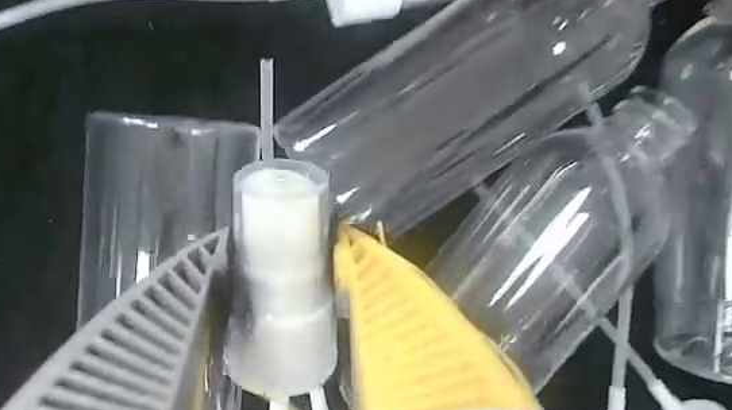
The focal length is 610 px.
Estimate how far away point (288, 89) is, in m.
0.19
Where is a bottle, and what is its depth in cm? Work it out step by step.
Pixel: (446, 105)
Edges: (454, 3), (543, 134)
Span in pixels = sqrt((543 - 454)**2 + (134 - 3)**2) = 158 px
Actual span ~ 4.6 cm
Distance from the camera = focal length * actual span / span in pixels = 610 * 4.6 / 158 = 17.8 cm
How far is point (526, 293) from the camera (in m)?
0.17
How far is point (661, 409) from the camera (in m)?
0.20
